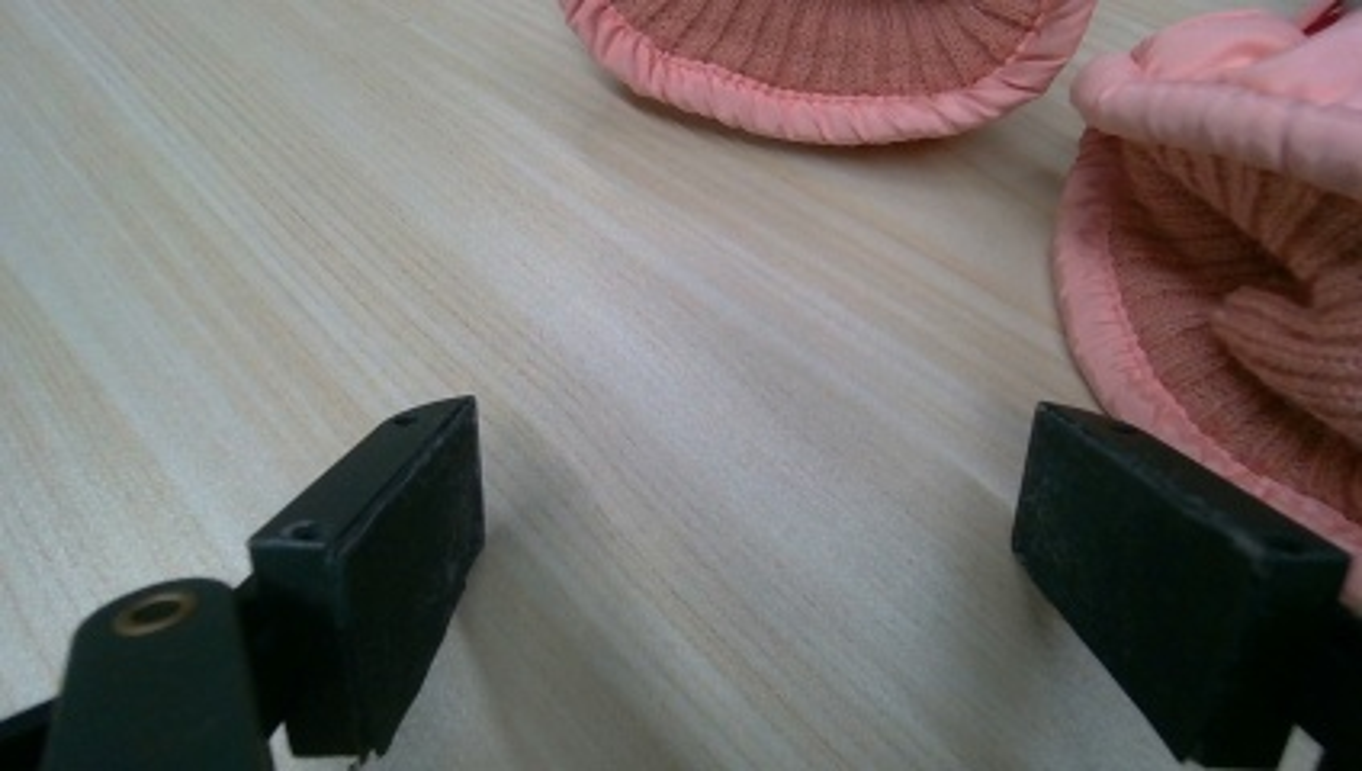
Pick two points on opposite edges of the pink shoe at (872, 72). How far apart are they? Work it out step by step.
True size ≈ 8.0 cm
Edges: (611, 72), (1055, 72)
Size in the image = 1055 − 611 = 444 px
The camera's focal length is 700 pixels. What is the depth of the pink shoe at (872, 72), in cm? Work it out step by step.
Distance = focal length × true size / size in the image = 700 × 8.0 / 444 = 12.6 cm
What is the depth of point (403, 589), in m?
0.07
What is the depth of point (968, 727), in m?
0.09
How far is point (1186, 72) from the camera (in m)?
0.10
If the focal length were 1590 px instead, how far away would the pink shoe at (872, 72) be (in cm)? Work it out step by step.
Distance = focal length × true size / size in the image = 1590 × 8.0 / 444 = 28.6 cm
